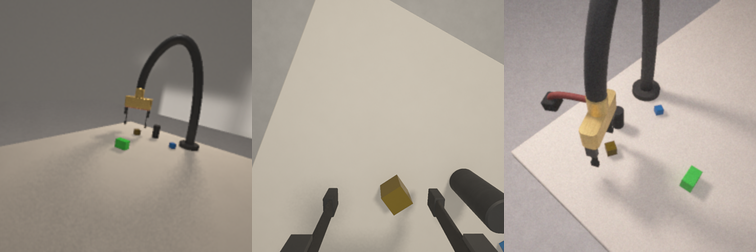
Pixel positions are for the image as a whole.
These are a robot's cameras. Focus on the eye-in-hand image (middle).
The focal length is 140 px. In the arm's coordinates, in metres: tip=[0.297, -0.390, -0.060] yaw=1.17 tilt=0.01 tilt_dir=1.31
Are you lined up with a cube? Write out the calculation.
Cube: at (395, 195)
Spot straight below the gripper: (381, 177)
Offset right in the image ~ 0.015 m
Offset up in the image ~ -0.007 m
Image right, in the arm's axes = (cos(yaw), sin(yaw)) = (cos(1.17), sin(1.17)) = (0.390, 0.921)
Image up, in the arm's axes = (-sin(yaw), cos(yaw)) = (-0.921, 0.390)
Move = offset right * image right + offset up * image up = 0.015 * (0.390, 0.921) + (-0.007) * (-0.921, 0.390) = (0.012, 0.011) m
Goal = tip + move = (0.297, -0.390) + (0.012, 0.011) = (0.309, -0.379) m
Length of the move = sqrt(0.012**2 + 0.011**2) = 0.016 m
Lined up (within 0.02 m)? 0.016 < 0.02, so yes
